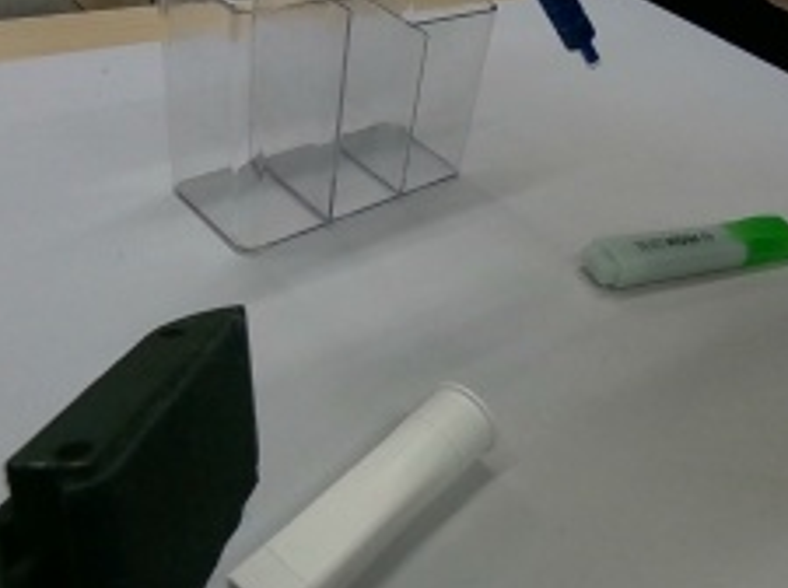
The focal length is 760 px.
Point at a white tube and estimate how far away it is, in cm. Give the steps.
Pixel: (365, 512)
Opposite edges: (337, 484), (394, 541)
Span in the image = sqrt((394 - 337)**2 + (541 - 484)**2) = 81 px
True span ~ 2.2 cm
Distance = focal length * true span / span in the image = 760 * 2.2 / 81 = 20.6 cm
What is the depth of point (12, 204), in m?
0.301
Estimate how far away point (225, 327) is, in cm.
8.9
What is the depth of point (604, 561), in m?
0.230
